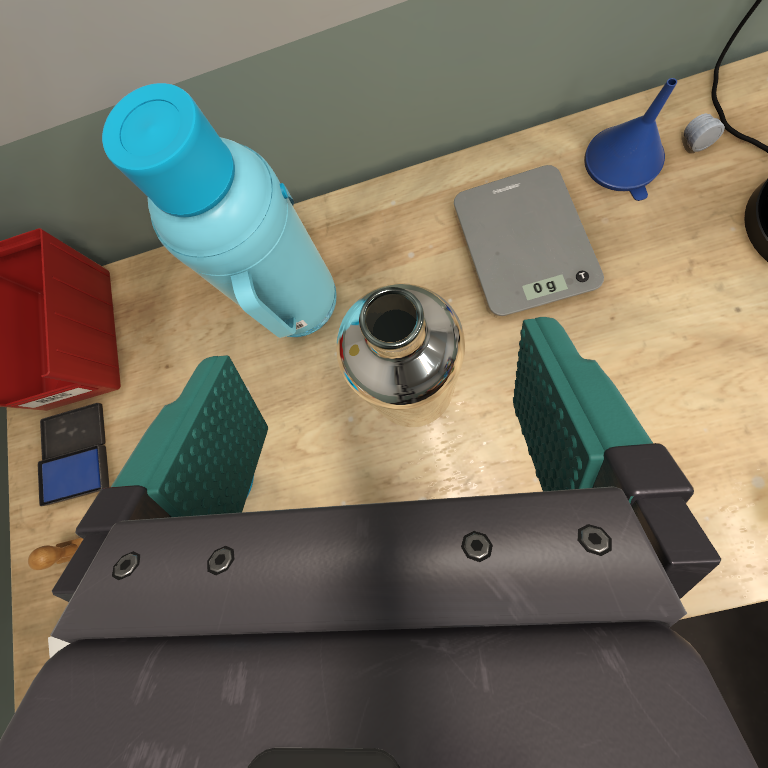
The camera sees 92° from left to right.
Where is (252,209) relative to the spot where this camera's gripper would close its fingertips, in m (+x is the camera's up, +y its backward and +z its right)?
(0.163, -0.219, -0.122)

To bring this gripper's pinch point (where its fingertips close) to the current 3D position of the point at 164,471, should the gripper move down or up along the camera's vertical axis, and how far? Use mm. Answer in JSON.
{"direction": "down", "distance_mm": 23}

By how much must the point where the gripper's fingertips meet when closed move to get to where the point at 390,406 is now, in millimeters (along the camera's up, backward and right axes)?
(-21, -186, 7)

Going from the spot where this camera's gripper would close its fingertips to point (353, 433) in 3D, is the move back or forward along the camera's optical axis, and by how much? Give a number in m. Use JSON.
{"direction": "forward", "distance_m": 0.429}

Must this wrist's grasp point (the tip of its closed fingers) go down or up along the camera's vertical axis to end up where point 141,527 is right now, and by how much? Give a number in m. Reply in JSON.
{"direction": "down", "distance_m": 0.029}

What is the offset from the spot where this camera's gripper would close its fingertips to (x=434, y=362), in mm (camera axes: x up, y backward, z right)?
(16, -166, 42)

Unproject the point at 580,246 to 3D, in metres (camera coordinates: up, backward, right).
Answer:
(0.204, -0.551, 0.292)

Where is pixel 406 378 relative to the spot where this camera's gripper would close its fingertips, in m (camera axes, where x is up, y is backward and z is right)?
(0.003, -0.165, 0.020)

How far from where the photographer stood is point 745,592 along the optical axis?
45.9cm

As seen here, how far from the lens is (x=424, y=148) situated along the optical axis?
0.633 metres

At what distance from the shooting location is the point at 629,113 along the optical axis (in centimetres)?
60.1

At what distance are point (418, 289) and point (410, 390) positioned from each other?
3.44 inches

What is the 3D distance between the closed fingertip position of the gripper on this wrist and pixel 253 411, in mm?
48

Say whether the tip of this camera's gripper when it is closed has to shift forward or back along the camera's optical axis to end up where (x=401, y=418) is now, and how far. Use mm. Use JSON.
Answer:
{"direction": "forward", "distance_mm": 268}

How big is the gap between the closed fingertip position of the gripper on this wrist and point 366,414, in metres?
0.435

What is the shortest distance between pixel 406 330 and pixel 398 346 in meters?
0.212

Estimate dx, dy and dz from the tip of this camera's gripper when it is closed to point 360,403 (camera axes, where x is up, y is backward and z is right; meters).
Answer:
(-0.031, -0.436, -0.034)

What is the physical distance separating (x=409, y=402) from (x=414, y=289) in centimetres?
9.6

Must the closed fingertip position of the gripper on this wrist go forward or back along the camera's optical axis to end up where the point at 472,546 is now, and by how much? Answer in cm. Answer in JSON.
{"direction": "back", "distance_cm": 7.3}

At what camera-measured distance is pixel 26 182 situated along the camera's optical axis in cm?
51.7
